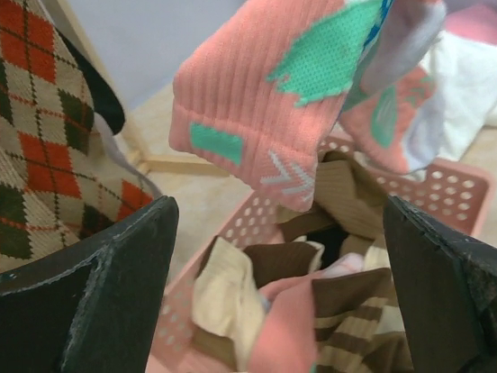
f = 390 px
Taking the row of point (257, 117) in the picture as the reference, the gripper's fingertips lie below it.
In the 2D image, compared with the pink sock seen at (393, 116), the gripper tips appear lower.
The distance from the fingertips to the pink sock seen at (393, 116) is 16 centimeters.
